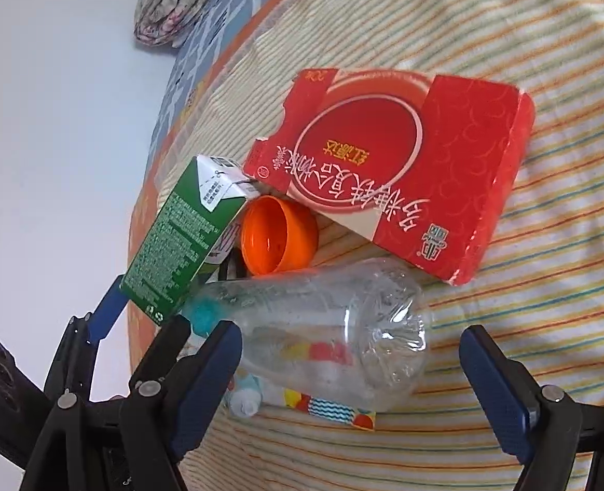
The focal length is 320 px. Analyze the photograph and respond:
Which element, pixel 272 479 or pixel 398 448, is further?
pixel 272 479

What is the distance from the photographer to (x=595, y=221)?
74 millimetres

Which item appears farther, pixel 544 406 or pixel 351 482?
pixel 351 482

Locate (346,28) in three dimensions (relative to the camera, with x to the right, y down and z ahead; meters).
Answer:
(0.026, -0.153, 0.186)

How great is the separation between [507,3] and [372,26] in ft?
0.298

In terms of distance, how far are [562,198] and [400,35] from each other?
0.425 ft

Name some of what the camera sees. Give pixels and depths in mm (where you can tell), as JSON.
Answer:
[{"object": "carton", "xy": [183, 240], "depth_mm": 172}, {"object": "small patterned packet", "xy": [333, 411], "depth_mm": 150}, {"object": "clear plastic bottle", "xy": [333, 333]}]

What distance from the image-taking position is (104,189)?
91.5 centimetres

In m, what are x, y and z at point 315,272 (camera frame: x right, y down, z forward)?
(0.006, 0.012, 0.137)

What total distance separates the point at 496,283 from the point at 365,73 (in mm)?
109

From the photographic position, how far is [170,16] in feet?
3.243

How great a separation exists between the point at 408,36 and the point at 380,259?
5.04 inches

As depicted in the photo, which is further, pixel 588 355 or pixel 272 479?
pixel 272 479

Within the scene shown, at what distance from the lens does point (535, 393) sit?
60 millimetres

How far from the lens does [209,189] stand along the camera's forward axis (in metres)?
0.164

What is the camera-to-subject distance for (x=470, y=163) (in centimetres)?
9.3

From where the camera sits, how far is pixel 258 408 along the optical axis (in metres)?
0.187

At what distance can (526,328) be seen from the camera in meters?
0.090
